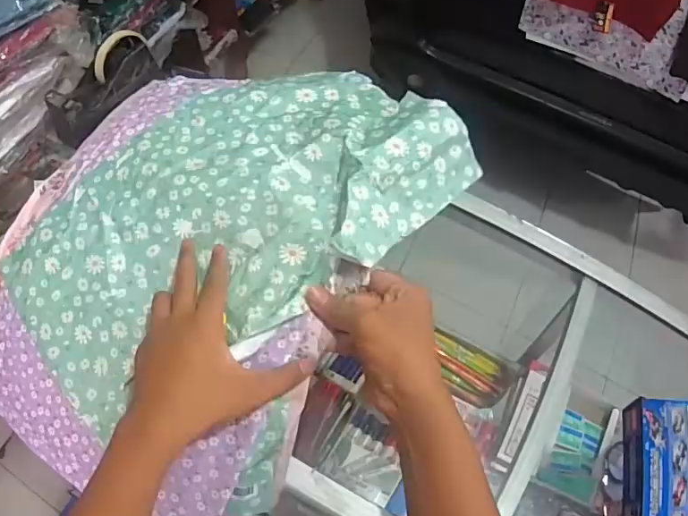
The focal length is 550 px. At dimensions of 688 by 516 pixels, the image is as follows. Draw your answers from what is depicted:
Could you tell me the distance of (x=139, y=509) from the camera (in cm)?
35.0

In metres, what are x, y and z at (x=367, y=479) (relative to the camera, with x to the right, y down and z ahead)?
(0.039, 0.268, 0.640)

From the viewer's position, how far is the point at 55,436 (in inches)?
18.79

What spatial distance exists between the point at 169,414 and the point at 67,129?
41.1 centimetres

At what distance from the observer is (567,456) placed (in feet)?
2.198

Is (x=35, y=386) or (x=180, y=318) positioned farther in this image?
(x=35, y=386)

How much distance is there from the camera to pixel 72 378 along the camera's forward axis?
474 mm

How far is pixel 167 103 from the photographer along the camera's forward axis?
0.606 meters

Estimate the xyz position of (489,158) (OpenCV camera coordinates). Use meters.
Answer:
(0.494, -0.327, 1.769)

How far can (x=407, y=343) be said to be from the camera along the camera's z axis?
0.418 meters

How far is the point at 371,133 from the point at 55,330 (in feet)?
1.198

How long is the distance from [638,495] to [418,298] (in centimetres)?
29.0

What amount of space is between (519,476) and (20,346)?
1.715ft

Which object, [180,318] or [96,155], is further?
[96,155]

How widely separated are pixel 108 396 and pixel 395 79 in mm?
1459

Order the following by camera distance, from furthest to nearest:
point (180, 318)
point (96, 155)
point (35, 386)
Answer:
point (96, 155) > point (35, 386) > point (180, 318)

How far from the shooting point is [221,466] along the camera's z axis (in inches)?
17.19

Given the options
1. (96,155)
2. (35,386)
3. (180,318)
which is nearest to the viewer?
(180,318)

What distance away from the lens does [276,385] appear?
16.79 inches

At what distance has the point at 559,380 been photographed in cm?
52.4

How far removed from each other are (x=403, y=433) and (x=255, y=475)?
0.454 ft

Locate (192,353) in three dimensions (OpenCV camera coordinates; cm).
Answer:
(-11.5, 7.3, 40.6)
